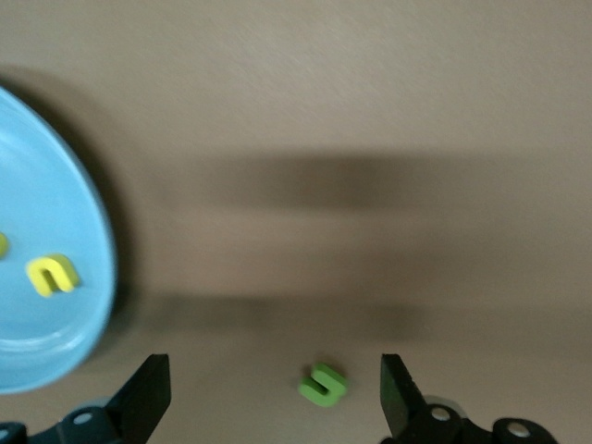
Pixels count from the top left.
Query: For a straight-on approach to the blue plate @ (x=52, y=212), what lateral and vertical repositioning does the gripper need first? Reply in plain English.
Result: The end effector points straight at the blue plate after shifting 5.2 in left and 2.6 in up.
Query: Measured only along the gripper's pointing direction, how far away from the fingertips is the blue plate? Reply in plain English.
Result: Measured along the approach axis, the fingertips are short of the blue plate by 1.9 in.
